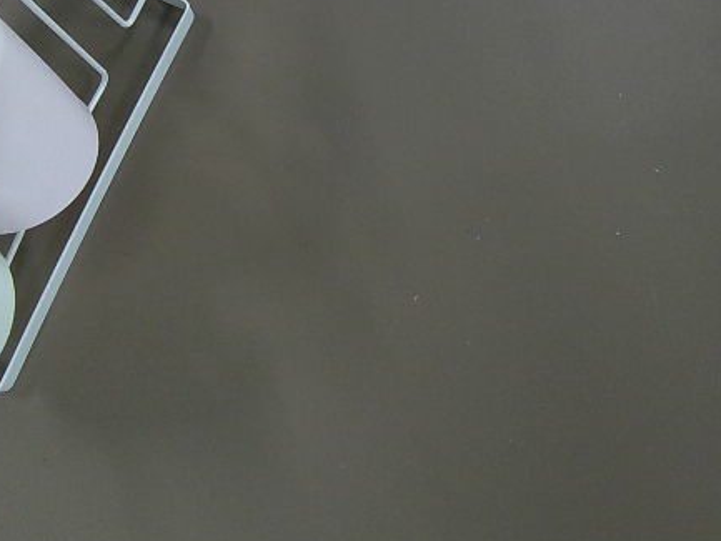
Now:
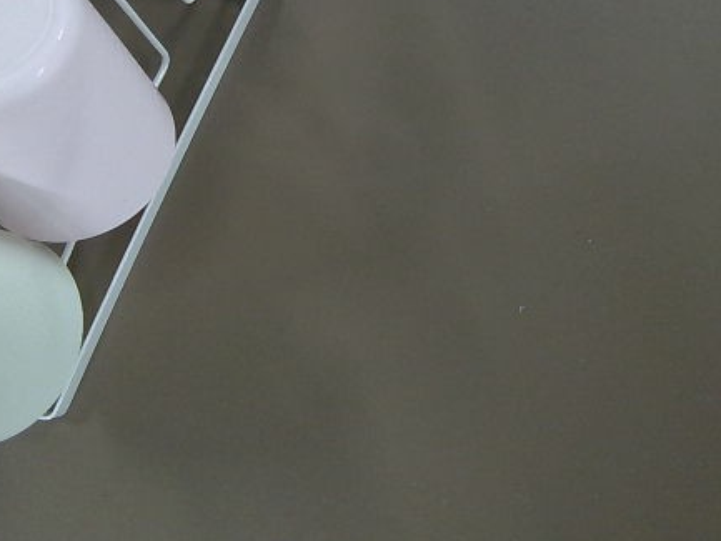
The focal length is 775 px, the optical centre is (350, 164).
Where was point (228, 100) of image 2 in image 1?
[162, 112]
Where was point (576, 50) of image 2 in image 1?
[472, 69]
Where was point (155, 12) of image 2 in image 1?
[95, 36]
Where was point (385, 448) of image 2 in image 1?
[292, 419]
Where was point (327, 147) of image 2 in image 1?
[248, 154]
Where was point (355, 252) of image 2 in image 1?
[270, 247]
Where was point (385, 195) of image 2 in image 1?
[298, 197]
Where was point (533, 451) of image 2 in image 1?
[422, 423]
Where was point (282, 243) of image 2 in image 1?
[206, 239]
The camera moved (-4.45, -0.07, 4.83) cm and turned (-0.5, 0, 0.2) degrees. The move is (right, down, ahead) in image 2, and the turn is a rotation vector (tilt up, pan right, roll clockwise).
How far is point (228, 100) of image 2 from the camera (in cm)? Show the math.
In image 1: (162, 112)
Lens distortion: small
With the camera's turn undone = (162, 112) rotated by (0.5, 0, -0.2) degrees = (162, 106)
Disparity in x = 162 - 228 = -66 px
Pixels from centre = 162 - 350 = -188 px
Depth = (focal length * move right - pixels from centre * move ahead) / disparity = (775 * (-4.45) - (-188) * 4.83) / (-66) = (-3448.75 - (-908.04)) / (-66) = -2540.71 / (-66) = 38.5 cm
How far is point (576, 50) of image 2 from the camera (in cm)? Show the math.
In image 1: (472, 69)
Lens distortion: small
With the camera's turn undone = (472, 69) rotated by (0.5, 0, -0.2) degrees = (472, 62)
Disparity in x = 472 - 576 = -104 px
Pixels from centre = 472 - 350 = 122 px
Depth = (focal length * move right - pixels from centre * move ahead) / disparity = (775 * (-4.45) - 122 * 4.83) / (-104) = (-3448.75 - 589.26) / (-104) = -4038.01 / (-104) = 38.8 cm
